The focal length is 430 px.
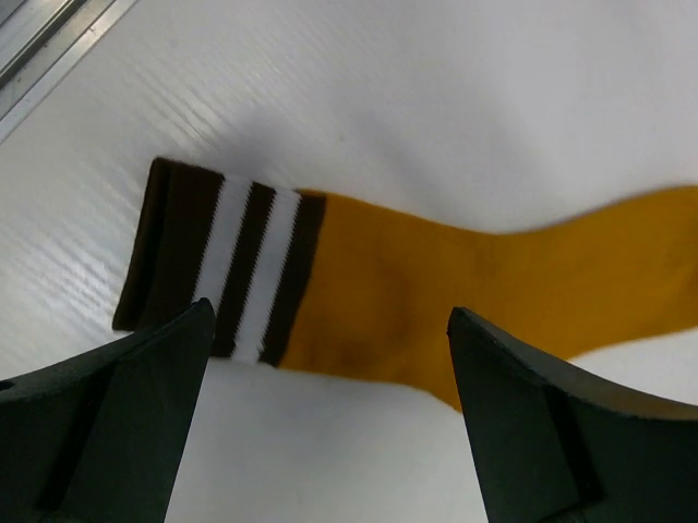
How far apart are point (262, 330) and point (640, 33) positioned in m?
0.227

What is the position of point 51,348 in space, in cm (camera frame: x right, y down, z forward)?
(-11.6, 3.3, 16.5)

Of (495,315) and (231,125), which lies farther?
(495,315)

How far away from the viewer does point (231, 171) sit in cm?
16.9

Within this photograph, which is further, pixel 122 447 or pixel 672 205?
pixel 672 205

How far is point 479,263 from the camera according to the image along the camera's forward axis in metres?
0.201

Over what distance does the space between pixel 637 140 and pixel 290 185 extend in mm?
180

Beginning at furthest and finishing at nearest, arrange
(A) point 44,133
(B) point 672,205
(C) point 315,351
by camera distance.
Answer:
1. (B) point 672,205
2. (C) point 315,351
3. (A) point 44,133

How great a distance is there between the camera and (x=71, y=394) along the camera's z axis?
74mm

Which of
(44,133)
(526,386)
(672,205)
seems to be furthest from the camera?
(672,205)

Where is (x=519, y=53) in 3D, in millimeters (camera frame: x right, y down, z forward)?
(77, -95, 190)

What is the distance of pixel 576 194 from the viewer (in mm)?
213

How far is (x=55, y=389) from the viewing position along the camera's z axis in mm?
74

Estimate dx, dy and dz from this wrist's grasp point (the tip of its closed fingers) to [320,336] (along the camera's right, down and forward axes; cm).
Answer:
(-0.6, 1.4, 3.8)

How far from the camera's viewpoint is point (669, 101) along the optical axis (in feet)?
0.711

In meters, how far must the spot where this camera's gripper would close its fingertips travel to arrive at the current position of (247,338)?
0.046

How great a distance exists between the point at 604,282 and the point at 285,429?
17.9 centimetres

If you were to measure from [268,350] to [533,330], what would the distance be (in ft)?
0.437

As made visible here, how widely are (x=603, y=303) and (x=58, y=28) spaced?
0.881ft

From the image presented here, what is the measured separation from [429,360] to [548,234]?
3.35 inches

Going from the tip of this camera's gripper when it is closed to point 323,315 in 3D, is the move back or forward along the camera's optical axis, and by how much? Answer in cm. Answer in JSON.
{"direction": "forward", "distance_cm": 3.6}

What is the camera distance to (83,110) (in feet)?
0.496

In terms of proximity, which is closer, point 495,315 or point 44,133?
point 44,133

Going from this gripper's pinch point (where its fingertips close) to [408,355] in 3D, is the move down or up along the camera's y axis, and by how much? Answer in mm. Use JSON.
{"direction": "down", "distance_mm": 26}

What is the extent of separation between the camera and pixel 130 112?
0.155 metres

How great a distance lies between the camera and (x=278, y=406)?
196mm

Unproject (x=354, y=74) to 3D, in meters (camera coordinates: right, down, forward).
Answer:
(0.003, -0.077, 0.173)
